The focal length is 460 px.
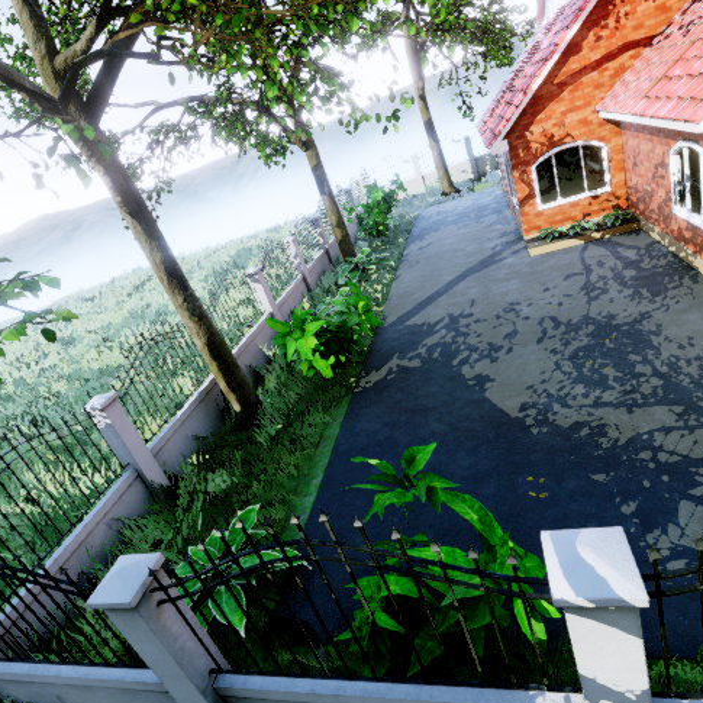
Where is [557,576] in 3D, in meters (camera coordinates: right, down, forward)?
(1.09, 1.19, 2.52)

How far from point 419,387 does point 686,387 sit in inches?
173

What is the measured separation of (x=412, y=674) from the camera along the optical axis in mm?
3815

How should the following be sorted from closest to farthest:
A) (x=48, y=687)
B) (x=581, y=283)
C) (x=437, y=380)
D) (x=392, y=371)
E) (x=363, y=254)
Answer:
(x=48, y=687)
(x=437, y=380)
(x=392, y=371)
(x=581, y=283)
(x=363, y=254)

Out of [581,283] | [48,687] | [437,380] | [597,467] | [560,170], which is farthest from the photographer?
[560,170]

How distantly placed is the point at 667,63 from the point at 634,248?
4154mm

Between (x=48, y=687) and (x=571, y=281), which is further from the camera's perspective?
(x=571, y=281)

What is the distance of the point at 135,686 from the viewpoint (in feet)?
14.4

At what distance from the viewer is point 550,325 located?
1007cm

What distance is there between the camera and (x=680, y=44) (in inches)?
390

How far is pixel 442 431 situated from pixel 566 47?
436 inches

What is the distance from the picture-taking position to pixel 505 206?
20406 millimetres

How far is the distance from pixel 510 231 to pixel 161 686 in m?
16.5

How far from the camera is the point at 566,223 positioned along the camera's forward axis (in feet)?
47.0

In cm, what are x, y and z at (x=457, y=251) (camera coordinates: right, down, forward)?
(383, -367, 1694)

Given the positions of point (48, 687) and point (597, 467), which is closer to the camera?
point (48, 687)

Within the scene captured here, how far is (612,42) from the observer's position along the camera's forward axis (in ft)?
39.4

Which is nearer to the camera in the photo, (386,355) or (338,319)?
(338,319)

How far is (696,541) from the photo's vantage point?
2.35 metres

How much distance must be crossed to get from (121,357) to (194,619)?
15706mm

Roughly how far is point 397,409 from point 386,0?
6.56 m

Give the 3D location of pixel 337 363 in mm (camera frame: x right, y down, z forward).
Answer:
(-340, 244, 10285)

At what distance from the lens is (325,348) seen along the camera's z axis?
33.3ft
